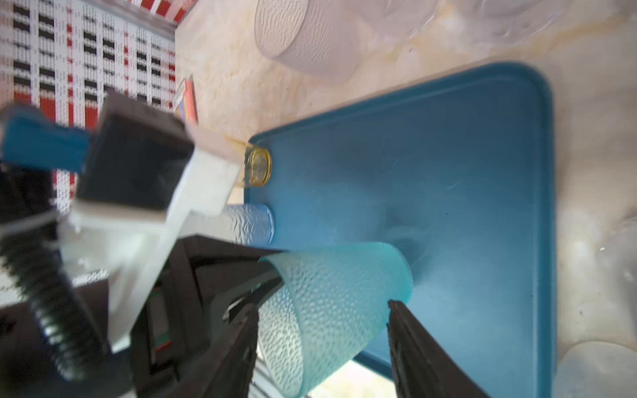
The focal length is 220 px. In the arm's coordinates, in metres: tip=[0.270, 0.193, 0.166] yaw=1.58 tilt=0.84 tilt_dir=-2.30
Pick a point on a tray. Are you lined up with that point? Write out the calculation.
Tray: pixel (421, 169)
Where the gripper would land if it went straight down: (425, 261)
Offset right in the picture ~ 0.000 m
Offset up in the picture ~ 0.082 m
Picture right, in the arm's axes = (cos(yaw), sin(yaw)) = (cos(1.58), sin(1.58)) = (-0.009, 1.000)
Picture up, in the arm's axes = (-sin(yaw), cos(yaw)) = (-1.000, -0.009)
Move = offset right * picture right + offset up * picture up = 0.000 * (-0.009, 1.000) + 0.082 * (-1.000, -0.009) = (-0.082, -0.001) m
Goal = tip + move = (0.270, 0.193) + (-0.082, -0.001) = (0.188, 0.192) m
Distance to move = sqrt((-0.082)**2 + (-0.001)**2) = 0.082 m
Lined up (within 0.02 m)? 0.082 >= 0.02, so no
